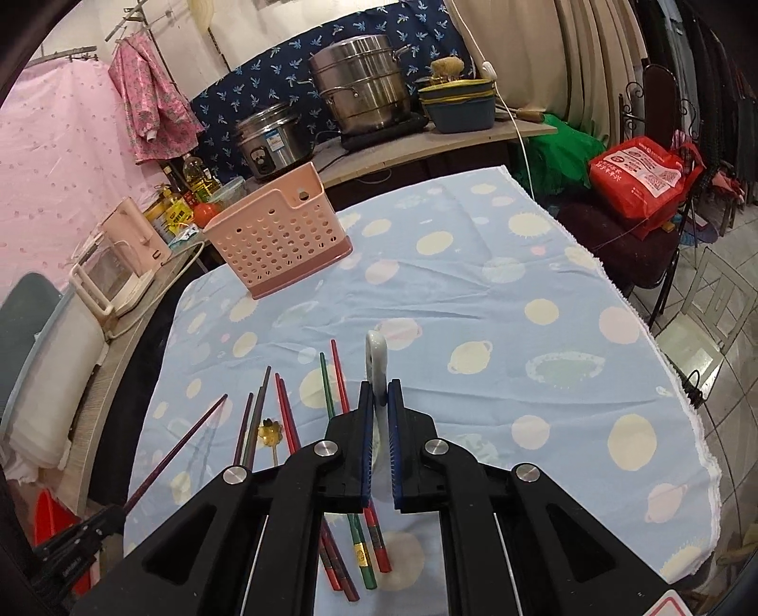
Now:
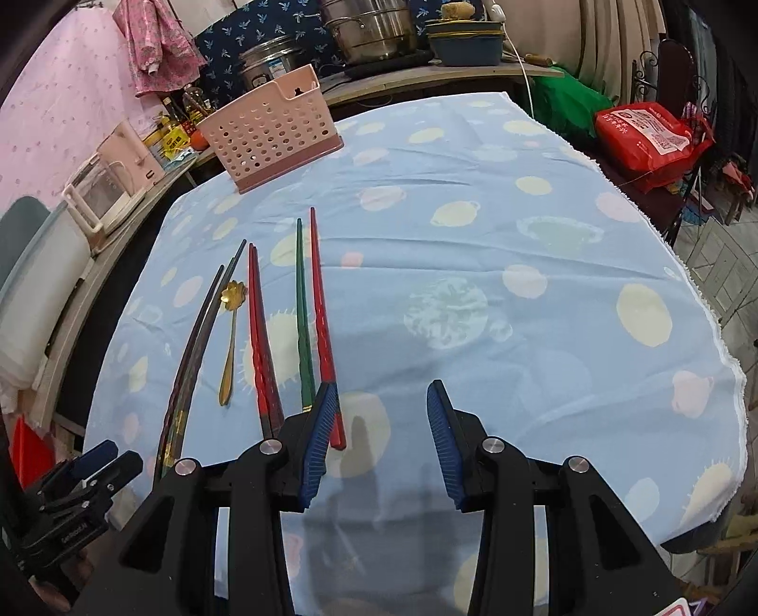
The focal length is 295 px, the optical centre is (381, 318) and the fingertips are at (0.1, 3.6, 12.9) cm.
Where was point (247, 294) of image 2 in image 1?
[283, 431]
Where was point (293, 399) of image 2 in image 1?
[344, 535]
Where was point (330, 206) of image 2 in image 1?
[350, 340]
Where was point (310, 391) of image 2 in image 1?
[358, 532]
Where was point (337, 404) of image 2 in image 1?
[382, 542]
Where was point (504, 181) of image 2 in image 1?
[514, 309]
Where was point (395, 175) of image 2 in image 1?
[410, 303]
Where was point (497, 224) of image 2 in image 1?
[508, 368]
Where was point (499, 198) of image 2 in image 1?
[509, 333]
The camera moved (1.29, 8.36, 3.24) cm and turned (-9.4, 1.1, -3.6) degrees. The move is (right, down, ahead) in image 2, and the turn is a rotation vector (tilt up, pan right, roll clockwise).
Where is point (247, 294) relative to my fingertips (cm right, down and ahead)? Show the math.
Match in image 1: (283, 431)
Lens distortion: too large to triangulate
Depth ≈ 24.6 cm
Right of the camera ≈ -12.1 cm
Down from the camera ≈ -2.2 cm
Offset = (right, down, depth) − fingertips = (-12.1, -2.2, 24.6) − (0.1, 3.6, 12.9) = (-12.2, -5.8, 11.7) cm
Between the fingers? no
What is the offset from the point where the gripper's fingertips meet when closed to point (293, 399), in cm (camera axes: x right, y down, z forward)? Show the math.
Match in image 1: (344, 535)
Lens distortion: too large to triangulate
Depth ≈ 17.2 cm
Right of the camera ≈ -5.4 cm
Down from the camera ≈ 5.0 cm
Offset = (right, down, depth) − fingertips = (-5.4, 5.0, 17.2) − (0.1, 3.6, 12.9) = (-5.5, 1.4, 4.3) cm
Between the fingers? no
